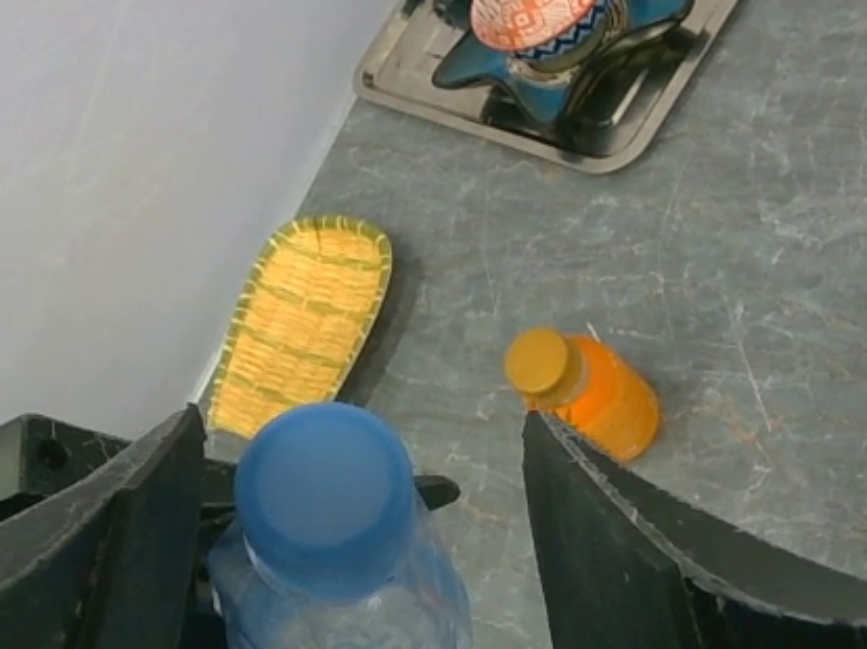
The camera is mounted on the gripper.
What left-right shift would put the TCP in line with the orange bottle near 589,396 in metres?
right: 0.123
